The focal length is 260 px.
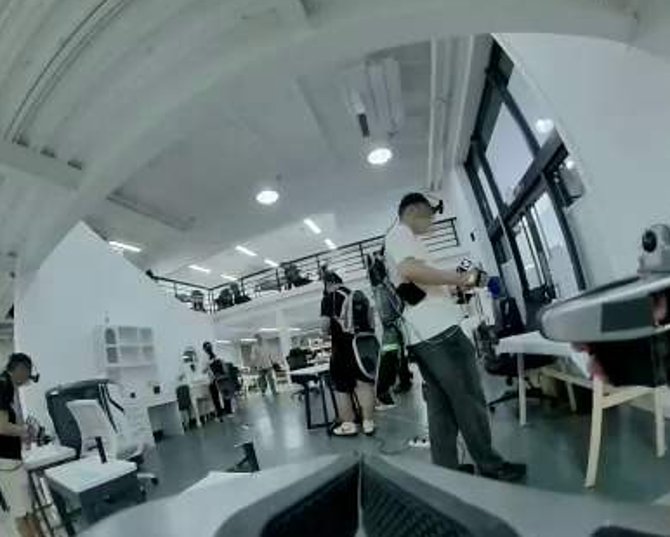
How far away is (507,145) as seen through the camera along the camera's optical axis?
12.337 feet

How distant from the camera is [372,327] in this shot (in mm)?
2581

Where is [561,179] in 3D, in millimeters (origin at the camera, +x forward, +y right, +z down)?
(2649, 2778, -1258)

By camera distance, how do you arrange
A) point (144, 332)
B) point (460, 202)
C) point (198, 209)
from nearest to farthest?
point (144, 332), point (460, 202), point (198, 209)

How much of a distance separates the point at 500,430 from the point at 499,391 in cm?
121.1

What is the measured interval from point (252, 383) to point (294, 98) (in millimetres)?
6928

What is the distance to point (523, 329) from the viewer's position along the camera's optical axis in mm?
3696

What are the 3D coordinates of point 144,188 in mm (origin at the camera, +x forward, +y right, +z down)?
(6087, -4832, -2210)

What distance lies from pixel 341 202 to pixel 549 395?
6901mm

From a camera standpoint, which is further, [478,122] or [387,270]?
[478,122]

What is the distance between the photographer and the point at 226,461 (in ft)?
7.29

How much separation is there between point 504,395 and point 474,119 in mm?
4833

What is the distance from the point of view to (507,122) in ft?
11.58

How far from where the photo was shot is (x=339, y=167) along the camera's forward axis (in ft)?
23.70

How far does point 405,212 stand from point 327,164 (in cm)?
589.2

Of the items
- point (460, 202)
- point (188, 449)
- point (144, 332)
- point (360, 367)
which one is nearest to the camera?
point (360, 367)

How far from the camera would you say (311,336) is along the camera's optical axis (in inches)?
288.27

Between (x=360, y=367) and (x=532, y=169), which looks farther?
(x=532, y=169)

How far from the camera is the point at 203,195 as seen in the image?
7073 millimetres

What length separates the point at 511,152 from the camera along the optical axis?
3.73 meters

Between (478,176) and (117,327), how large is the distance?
756.9 centimetres

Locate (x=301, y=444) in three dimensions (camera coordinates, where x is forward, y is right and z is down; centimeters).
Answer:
(244.2, -40.6, 188.9)

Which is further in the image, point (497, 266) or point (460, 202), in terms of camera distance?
point (460, 202)
